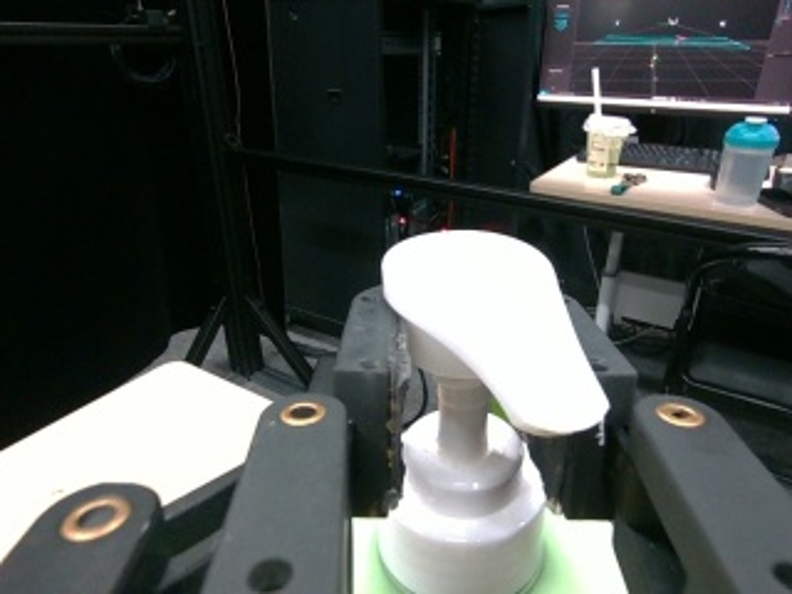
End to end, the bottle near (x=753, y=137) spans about 16 cm.
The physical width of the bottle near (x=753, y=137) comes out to 8 cm.
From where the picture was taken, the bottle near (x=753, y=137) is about 95 cm away.
